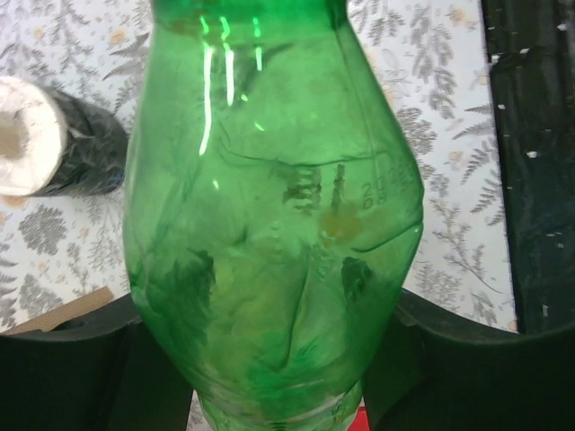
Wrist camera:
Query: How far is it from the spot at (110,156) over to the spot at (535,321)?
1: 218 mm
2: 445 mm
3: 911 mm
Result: 2: 445 mm
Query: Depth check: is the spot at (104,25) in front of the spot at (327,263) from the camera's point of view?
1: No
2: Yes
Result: 1: No
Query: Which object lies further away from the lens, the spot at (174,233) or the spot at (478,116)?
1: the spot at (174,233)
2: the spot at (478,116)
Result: 2: the spot at (478,116)
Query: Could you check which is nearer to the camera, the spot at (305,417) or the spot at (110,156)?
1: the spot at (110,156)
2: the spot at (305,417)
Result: 2: the spot at (305,417)
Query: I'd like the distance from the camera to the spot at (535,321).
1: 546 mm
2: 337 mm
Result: 2: 337 mm
